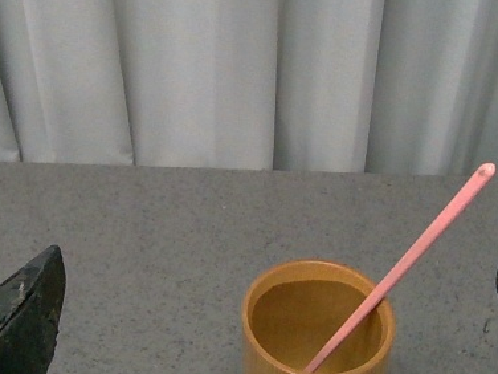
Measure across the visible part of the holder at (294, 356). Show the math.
Actual span ~ 7.5 cm
Edge pixels: (244, 356), (388, 356)
Span in the image = 388 - 244 = 144 px
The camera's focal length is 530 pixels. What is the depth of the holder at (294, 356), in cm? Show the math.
Distance = focal length * actual span / span in the image = 530 * 7.5 / 144 = 27.6 cm
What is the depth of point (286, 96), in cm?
63.3
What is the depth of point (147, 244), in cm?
52.2
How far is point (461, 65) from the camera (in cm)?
58.0
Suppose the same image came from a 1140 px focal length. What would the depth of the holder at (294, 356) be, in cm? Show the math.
Distance = focal length * actual span / span in the image = 1140 * 7.5 / 144 = 59.4 cm
